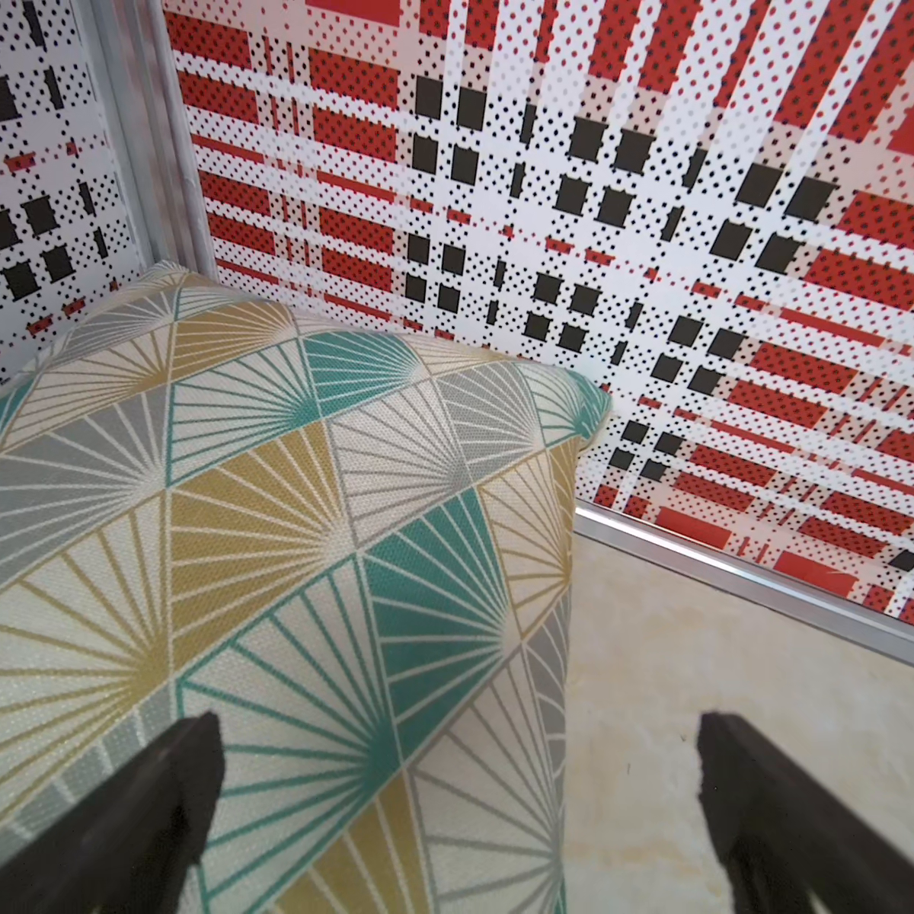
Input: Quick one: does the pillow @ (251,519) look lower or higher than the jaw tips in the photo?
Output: higher
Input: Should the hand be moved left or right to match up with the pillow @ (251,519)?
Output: left
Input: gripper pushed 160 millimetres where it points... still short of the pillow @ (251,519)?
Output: no
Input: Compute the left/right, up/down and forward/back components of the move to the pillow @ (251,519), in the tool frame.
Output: left 83 millimetres; down 30 millimetres; forward 113 millimetres
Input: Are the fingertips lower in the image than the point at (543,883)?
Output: no
